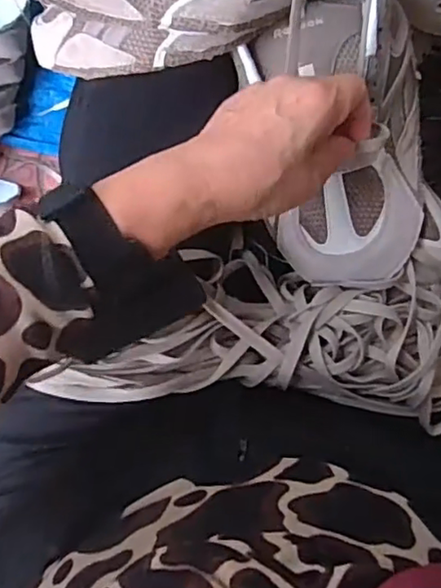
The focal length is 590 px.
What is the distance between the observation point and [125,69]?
1.234 feet

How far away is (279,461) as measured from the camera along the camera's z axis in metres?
0.33

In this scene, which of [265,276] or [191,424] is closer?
[191,424]

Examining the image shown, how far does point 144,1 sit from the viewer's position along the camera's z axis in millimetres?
338

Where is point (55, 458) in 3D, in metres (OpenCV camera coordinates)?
(-0.094, 0.092, 0.388)

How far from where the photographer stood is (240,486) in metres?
0.31

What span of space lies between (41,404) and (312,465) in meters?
0.18

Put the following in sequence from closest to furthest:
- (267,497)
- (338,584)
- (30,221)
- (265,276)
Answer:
(338,584), (30,221), (267,497), (265,276)

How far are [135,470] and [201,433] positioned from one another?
0.04 m

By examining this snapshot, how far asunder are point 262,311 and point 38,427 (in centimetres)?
15.3

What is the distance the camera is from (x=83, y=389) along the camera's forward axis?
0.39 m

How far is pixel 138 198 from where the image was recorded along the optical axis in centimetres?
27.1

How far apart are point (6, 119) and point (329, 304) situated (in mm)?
621

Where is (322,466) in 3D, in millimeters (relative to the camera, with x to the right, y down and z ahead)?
(55, 87, 327)

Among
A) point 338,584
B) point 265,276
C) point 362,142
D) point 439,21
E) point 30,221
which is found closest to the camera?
point 338,584

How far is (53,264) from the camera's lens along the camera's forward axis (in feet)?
0.84

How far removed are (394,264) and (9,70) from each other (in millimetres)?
618

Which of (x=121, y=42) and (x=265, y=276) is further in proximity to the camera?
(x=265, y=276)

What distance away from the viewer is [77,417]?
38.8cm

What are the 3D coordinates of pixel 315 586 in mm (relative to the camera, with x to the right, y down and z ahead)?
(32, 92, 210)

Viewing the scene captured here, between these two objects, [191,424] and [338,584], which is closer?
[338,584]

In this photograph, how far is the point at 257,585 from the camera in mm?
208

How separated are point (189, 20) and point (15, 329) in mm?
203
